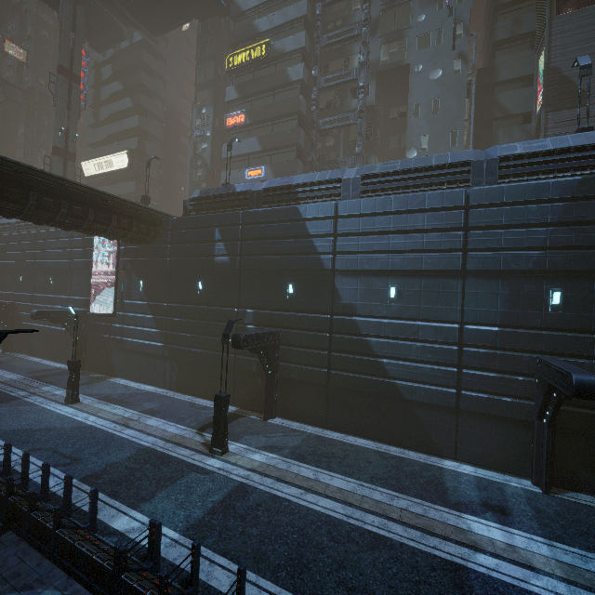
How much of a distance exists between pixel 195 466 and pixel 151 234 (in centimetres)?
1527

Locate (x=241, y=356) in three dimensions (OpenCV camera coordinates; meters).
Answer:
(-3.38, 3.54, 17.86)

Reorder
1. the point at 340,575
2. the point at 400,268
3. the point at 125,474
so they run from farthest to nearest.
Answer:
the point at 400,268 > the point at 125,474 > the point at 340,575

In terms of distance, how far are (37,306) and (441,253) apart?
34.2 metres

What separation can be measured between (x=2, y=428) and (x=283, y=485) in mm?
13540

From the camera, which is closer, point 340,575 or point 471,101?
point 340,575

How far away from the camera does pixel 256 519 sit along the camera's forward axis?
8.93 meters

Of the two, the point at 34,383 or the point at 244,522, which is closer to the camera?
the point at 244,522

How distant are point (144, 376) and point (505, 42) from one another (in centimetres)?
3952

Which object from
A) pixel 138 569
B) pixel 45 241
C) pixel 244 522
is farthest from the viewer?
pixel 45 241

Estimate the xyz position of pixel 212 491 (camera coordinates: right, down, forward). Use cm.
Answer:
(-289, 658, 1010)

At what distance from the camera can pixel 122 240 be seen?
20.6 metres

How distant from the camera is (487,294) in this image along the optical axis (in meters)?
12.7

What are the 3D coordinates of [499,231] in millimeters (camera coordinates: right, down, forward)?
(8432, -2733, 12406)

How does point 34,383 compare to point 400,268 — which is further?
point 34,383

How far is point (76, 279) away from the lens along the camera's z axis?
25672mm

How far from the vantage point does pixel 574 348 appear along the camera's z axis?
37.0 ft

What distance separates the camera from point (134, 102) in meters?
40.8

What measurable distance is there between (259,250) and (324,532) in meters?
13.4

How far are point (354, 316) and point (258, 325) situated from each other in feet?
18.8

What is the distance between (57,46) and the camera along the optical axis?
55.0 meters

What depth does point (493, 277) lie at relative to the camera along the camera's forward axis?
12633 millimetres

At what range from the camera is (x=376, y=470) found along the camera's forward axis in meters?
11.9
